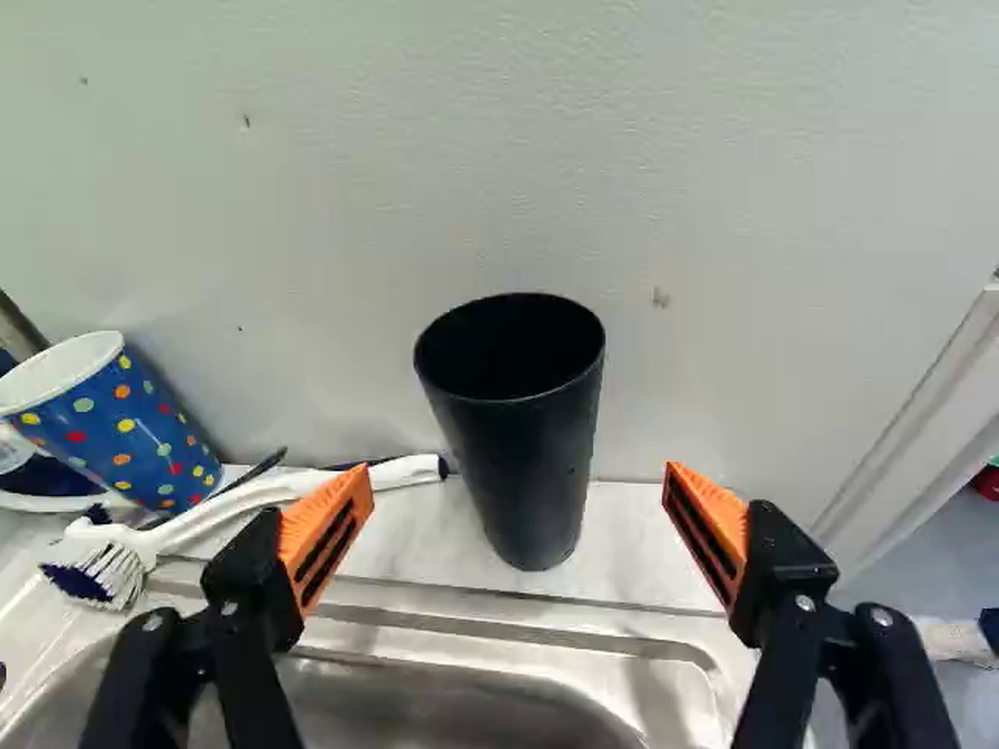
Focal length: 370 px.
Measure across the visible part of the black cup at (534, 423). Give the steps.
Actual size ≈ 7.5 cm
Edge pixels: (454, 458), (598, 397)
Size in pixels = √((598 - 454)² + (458 - 397)²) = 156 px
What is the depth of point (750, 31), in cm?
13.3
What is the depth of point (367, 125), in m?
0.170
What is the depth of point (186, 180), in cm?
19.6
